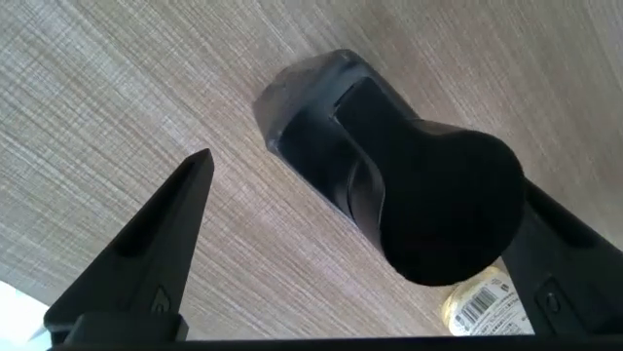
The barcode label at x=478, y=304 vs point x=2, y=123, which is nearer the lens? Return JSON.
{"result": "point x=2, y=123"}

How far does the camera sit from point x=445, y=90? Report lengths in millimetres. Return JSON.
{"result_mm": 199}

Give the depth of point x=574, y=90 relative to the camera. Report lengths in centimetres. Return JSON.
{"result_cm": 22.0}

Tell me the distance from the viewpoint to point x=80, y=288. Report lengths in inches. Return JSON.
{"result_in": 2.6}

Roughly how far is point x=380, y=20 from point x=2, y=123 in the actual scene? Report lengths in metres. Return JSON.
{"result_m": 0.198}

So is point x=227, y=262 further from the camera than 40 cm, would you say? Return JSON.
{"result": false}

